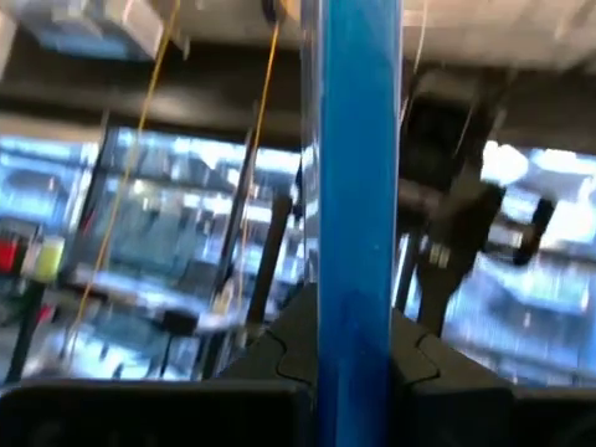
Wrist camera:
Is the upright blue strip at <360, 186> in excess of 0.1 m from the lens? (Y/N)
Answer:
N
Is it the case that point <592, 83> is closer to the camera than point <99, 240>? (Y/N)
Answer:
Y
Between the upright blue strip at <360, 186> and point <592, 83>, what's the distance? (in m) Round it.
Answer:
3.8 m
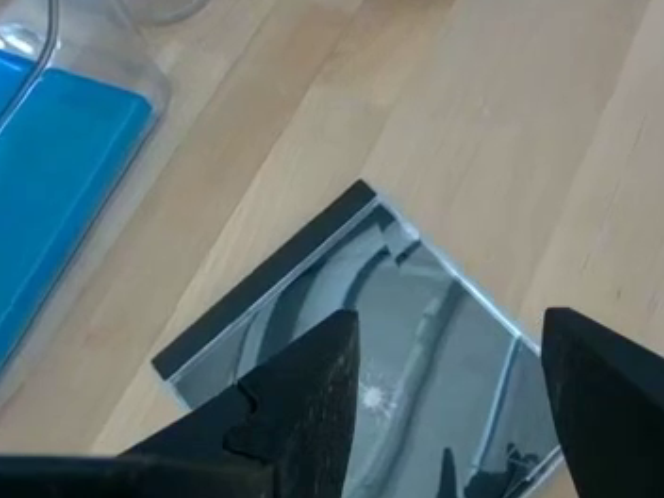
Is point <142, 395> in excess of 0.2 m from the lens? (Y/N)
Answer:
Y
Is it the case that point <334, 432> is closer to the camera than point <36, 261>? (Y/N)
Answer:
Y
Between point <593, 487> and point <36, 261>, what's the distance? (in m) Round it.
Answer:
0.3 m
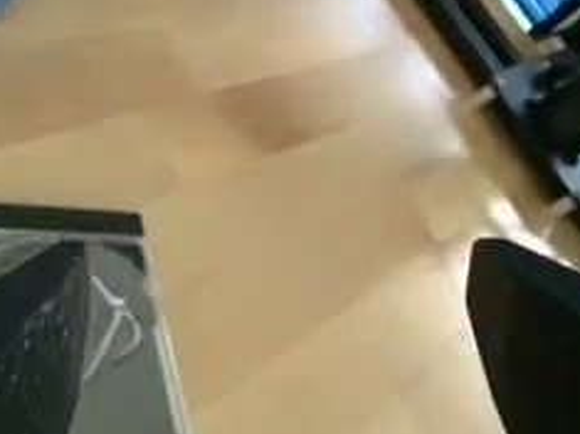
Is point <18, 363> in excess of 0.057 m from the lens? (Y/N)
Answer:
Y
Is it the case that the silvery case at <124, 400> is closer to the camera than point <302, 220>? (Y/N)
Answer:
Y
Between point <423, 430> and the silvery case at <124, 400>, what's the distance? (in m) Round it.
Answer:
0.2 m
